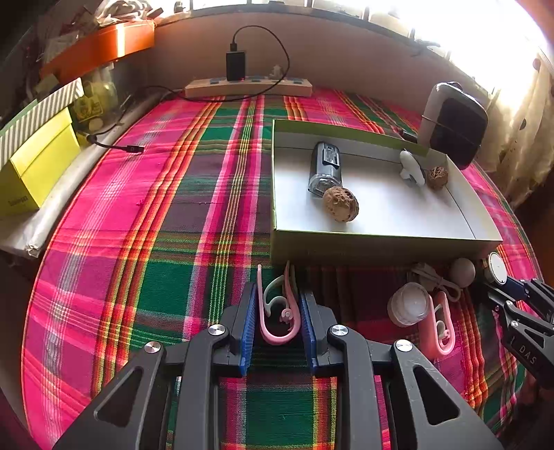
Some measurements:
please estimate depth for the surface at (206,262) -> Approximately 13.8 centimeters.
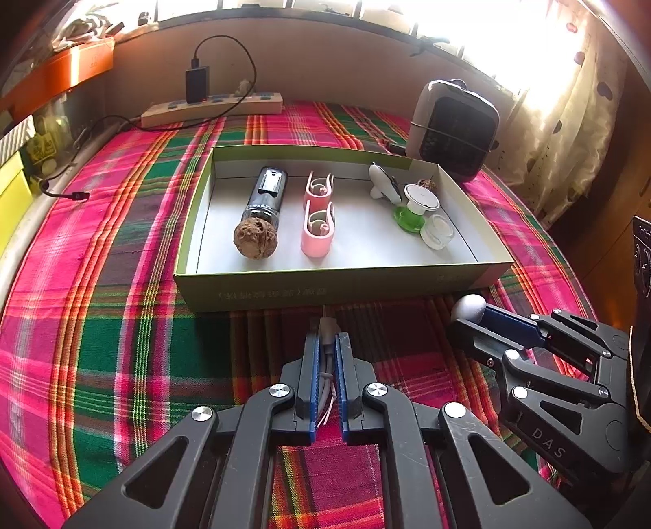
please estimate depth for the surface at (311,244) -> Approximately 16.6 centimeters.
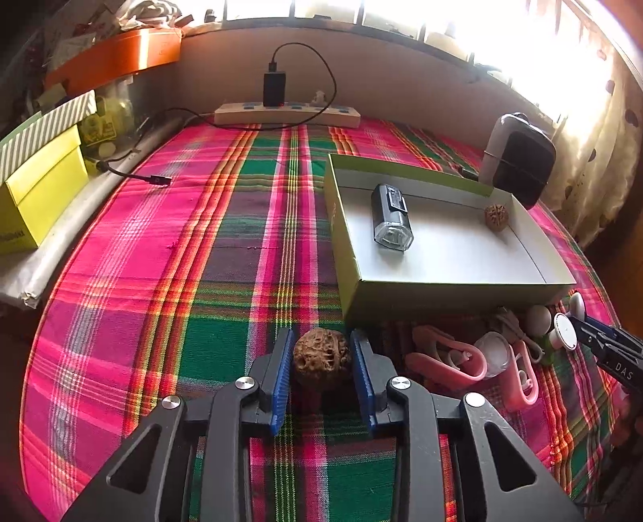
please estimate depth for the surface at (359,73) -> Approximately 38.9 centimeters.
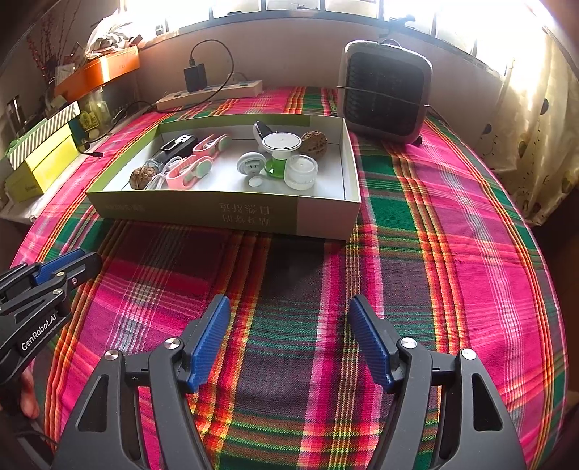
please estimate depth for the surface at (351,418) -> Approximately 8.4 centimeters.
